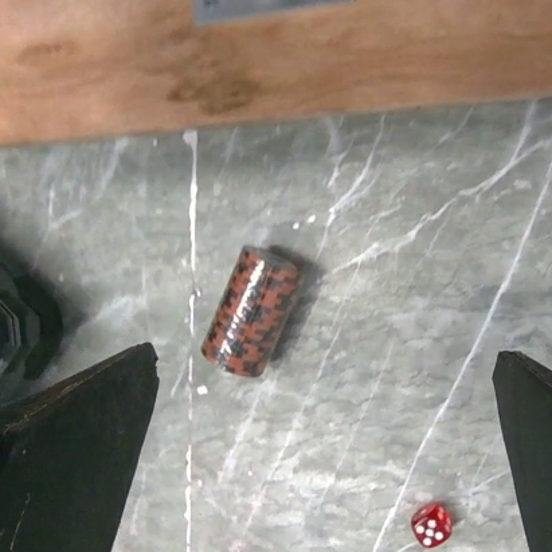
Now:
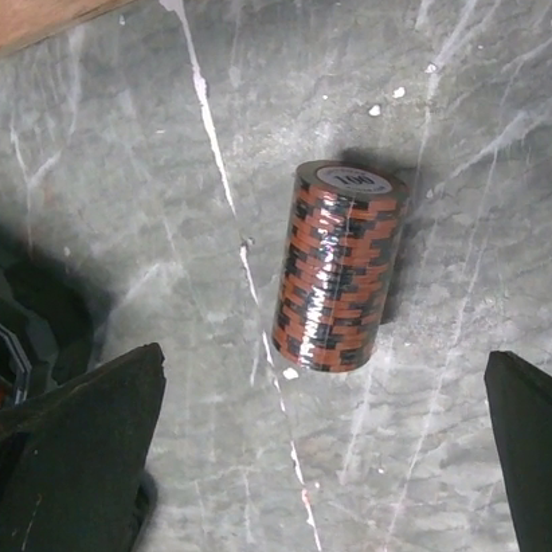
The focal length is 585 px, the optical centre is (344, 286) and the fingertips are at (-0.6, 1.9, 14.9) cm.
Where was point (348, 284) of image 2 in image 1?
[258, 316]
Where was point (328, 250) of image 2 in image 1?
[251, 290]
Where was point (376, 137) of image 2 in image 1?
[293, 241]
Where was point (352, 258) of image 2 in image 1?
[264, 300]
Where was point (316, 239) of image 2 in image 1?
[245, 285]
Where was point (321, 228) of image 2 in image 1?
[250, 280]
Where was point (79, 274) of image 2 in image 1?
[65, 295]
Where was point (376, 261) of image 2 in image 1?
[278, 307]
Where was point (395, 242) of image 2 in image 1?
[291, 302]
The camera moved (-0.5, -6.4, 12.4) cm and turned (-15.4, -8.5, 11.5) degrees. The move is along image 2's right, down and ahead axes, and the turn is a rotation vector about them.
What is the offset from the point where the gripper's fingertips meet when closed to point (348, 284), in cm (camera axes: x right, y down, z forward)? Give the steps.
Same point in image 1: (258, 316)
Lens distortion: small
Corrected for the turn = (258, 316) rotated by (15.4, 8.5, -11.5) degrees = (336, 166)
Disparity in y = 166 - 284 = -118 px
Pixels from centre = 166 - 286 = -120 px
Depth = (focal length · move down - pixels from centre · move ahead) / disparity = (585 · (-6.4) - (-120) · 12.4) / (-118) = (-3744 - (-1488)) / (-118) = -2256 / (-118) = 19.1 cm
Right of the camera = (x - centre x) · depth / focal length = (348 - 344) · 19.1 / 585 = 0.1 cm
Down from the camera = (y - centre y) · depth / focal length = (284 - 286) · 19.1 / 585 = -0.1 cm
From the fingertips = (right, down, depth) - fingertips = (0.1, -0.1, 19.1) - (-0.6, 1.9, 14.9) = (0.7, -2.0, 4.2) cm
Between the fingers? no
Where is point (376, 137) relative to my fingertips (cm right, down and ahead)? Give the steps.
Same point in image 1: (293, 241)
Lens distortion: small
Corrected for the turn = (293, 241) rotated by (15.4, 8.5, -11.5) degrees = (355, 80)
Disparity in y = 80 - 137 = -57 px
Pixels from centre = 80 - 286 = -206 px
Depth = (focal length · move down - pixels from centre · move ahead) / disparity = (585 · (-6.4) - (-206) · 12.4) / (-57) = (-3744 - (-2554.4)) / (-57) = -1189.6 / (-57) = 20.9 cm
Right of the camera = (x - centre x) · depth / focal length = (376 - 344) · 20.9 / 585 = 1.1 cm
Down from the camera = (y - centre y) · depth / focal length = (137 - 286) · 20.9 / 585 = -5.3 cm
From the fingertips = (right, down, depth) - fingertips = (1.1, -5.3, 20.9) - (-0.6, 1.9, 14.9) = (1.7, -7.2, 6.0) cm
Between the fingers? no
